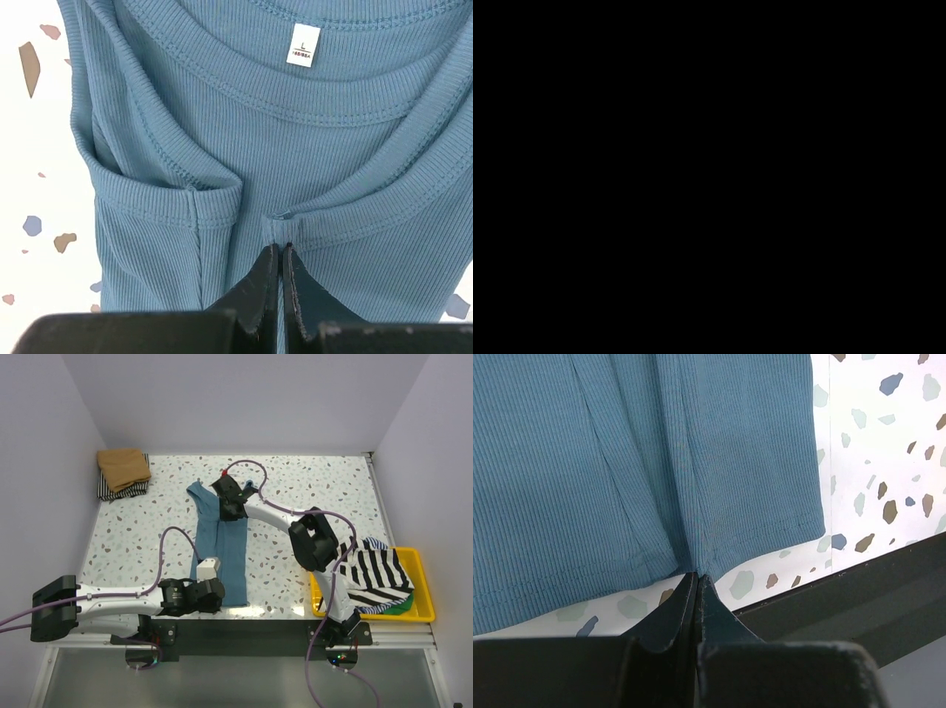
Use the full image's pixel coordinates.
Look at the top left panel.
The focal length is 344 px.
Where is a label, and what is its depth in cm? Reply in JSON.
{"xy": [303, 43], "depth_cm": 14.7}
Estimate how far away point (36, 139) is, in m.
0.186
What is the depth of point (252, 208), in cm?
17.1
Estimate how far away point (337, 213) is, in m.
0.158
